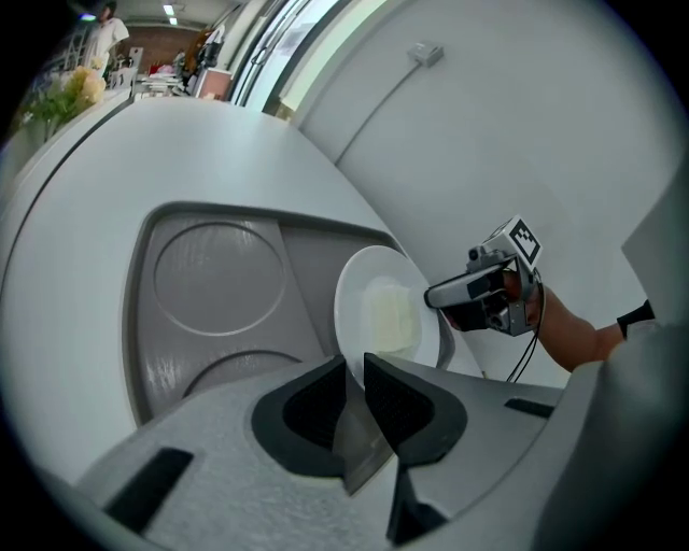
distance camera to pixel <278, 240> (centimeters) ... 13.9
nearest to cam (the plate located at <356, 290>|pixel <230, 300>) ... pixel <230, 300>
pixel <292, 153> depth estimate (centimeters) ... 33.2
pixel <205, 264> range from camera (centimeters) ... 8.9
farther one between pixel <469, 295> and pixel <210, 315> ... pixel <469, 295>
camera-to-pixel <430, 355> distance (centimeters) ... 15.7
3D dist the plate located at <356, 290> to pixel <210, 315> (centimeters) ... 11.3
